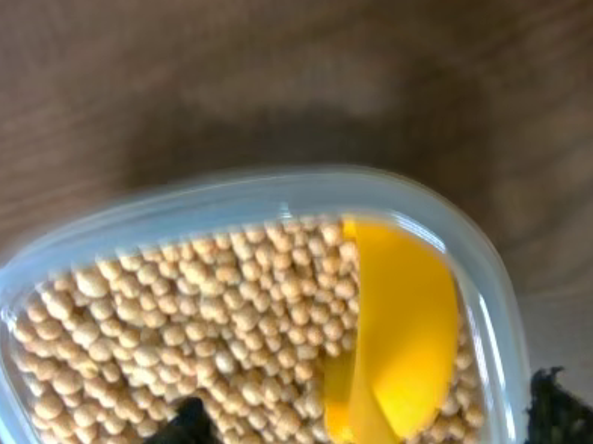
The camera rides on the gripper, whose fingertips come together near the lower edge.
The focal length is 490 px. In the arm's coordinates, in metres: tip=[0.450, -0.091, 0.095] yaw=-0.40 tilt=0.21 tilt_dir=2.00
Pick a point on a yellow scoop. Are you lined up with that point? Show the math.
Yellow scoop: at (385, 382)
Going straight down, the gripper lands at: (378, 349)
Error right in the picture ≈ 0.002 m
Error up in the picture ≈ -0.009 m
Picture right, in the arm's axes = (cos(yaw), sin(yaw)) = (cos(-0.40), sin(-0.40)) = (0.921, -0.389)
Picture up, in the arm's axes = (-sin(yaw), cos(yaw)) = (0.389, 0.921)
Move = error right × picture right + error up × picture up = 0.002 × (0.921, -0.389) + (-0.009) × (0.389, 0.921) = (-0.002, -0.009) m
Goal = tip + move = (0.450, -0.091) + (-0.002, -0.009) = (0.448, -0.100) m
Length of the move = √((-0.002)² + (-0.009)²) = 0.009 m
Lined up (within 0.02 m)? 0.009 < 0.02, so yes
